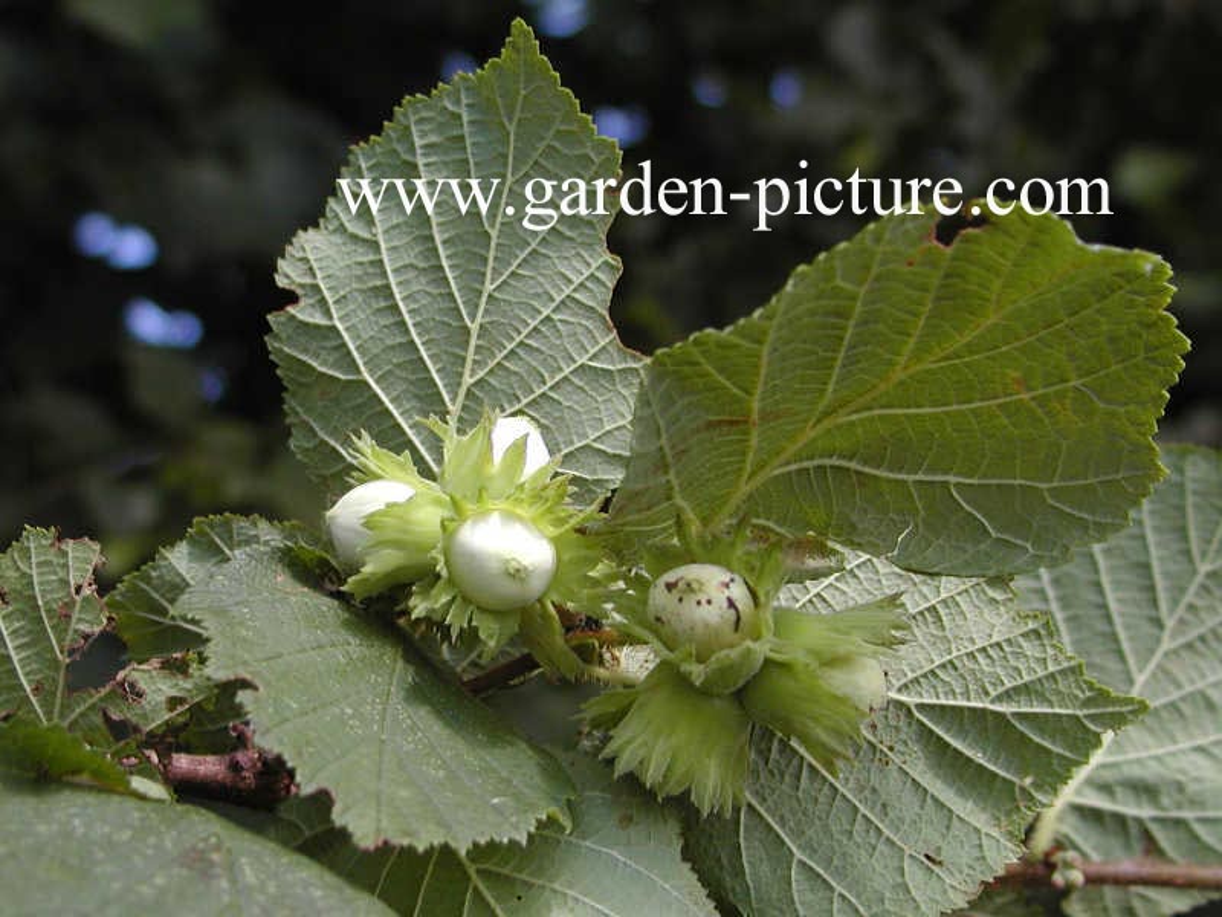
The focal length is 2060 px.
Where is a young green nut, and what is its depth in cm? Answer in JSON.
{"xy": [500, 560], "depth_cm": 27.3}
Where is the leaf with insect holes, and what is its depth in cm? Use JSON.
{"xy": [923, 398], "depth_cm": 27.8}
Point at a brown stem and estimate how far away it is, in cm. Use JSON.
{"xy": [228, 775], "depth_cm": 28.4}
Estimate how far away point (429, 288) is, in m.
0.32
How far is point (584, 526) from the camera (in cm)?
29.3
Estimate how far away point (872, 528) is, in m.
0.29
